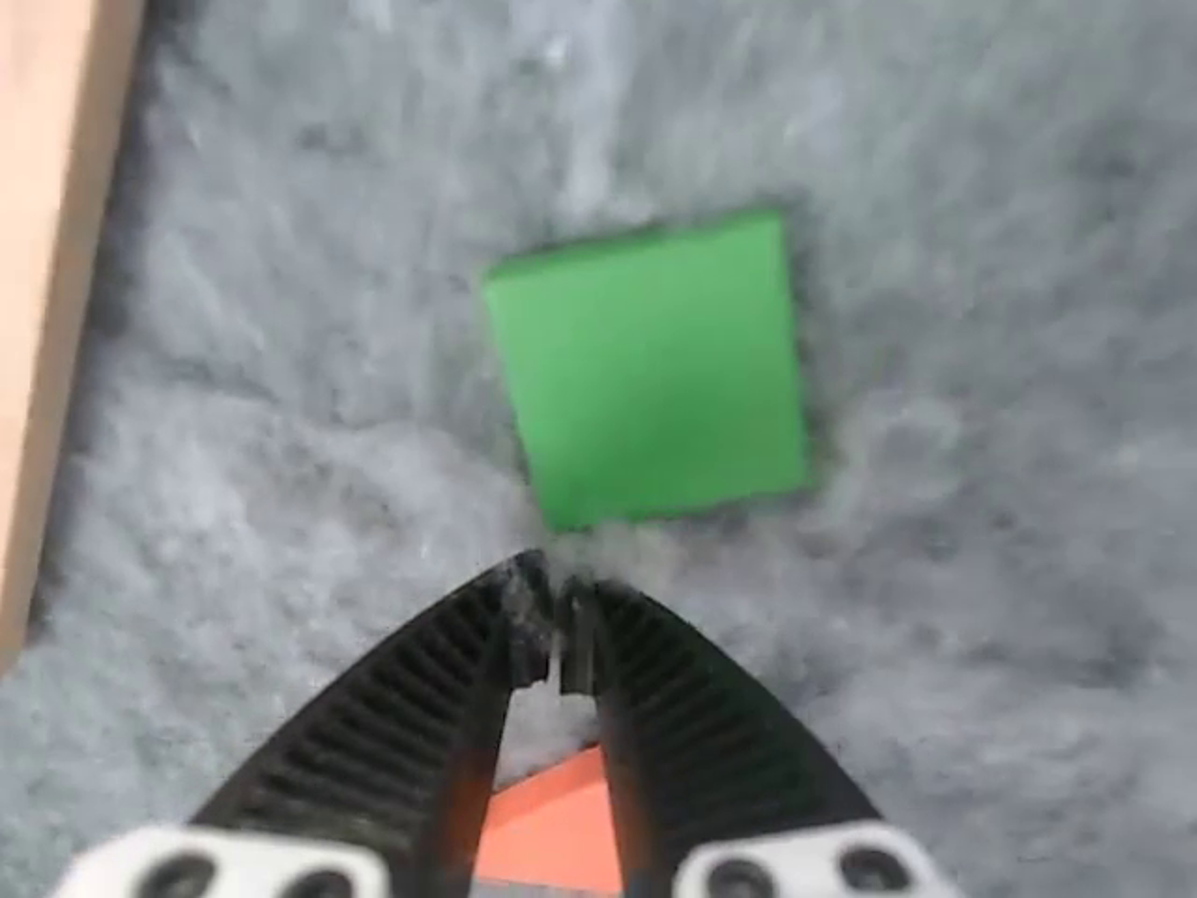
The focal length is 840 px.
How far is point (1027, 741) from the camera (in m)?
0.140
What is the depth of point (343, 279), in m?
0.107
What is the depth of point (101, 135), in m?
0.095
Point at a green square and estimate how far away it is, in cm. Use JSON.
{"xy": [646, 345], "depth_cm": 10.3}
